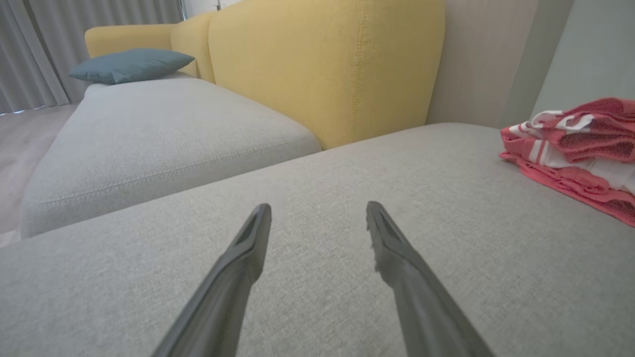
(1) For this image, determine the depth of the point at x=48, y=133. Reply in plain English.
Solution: Roughly 163.7 centimeters from the viewpoint.
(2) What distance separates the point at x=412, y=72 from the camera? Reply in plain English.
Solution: 55.6 centimeters from the camera.
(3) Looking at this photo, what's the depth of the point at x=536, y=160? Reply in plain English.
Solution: About 27.8 centimeters from the camera.
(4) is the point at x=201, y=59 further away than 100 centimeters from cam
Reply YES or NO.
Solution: YES.
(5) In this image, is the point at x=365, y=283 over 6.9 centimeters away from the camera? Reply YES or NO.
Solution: YES.
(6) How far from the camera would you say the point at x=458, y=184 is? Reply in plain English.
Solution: Depth: 26.6 centimeters.
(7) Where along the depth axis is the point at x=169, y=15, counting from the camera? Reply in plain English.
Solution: The camera is 272.6 centimeters from the point at x=169, y=15.
